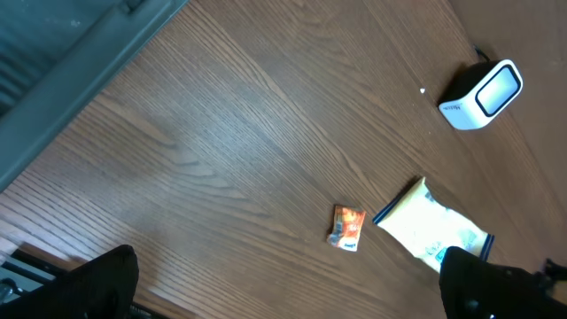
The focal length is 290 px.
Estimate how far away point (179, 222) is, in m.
0.40
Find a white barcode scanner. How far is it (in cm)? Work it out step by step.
Pixel: (485, 88)
Edge pixels: (463, 73), (499, 112)
Size in the image = sqrt((499 - 463)**2 + (112 - 73)**2) = 53 px
Physical size ~ 10.2 cm
Distance = focal length * physical size / size in the image = 290 * 10.2 / 53 = 55.8 cm
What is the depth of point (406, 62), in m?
0.53
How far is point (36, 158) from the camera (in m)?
0.33
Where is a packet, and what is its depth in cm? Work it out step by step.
Pixel: (430, 229)
Edge pixels: (414, 256), (453, 210)
Size in the image = sqrt((453 - 414)**2 + (256 - 210)**2) = 60 px
Physical size ~ 12.9 cm
Distance = focal length * physical size / size in the image = 290 * 12.9 / 60 = 62.4 cm
